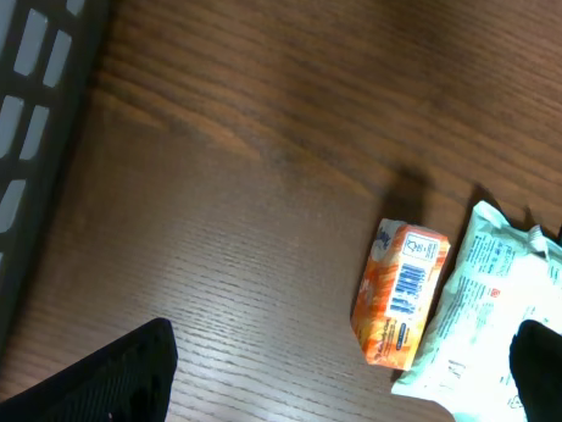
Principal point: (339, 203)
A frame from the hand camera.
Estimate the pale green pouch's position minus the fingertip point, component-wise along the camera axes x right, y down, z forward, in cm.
(10.6, 1.2, 13.8)
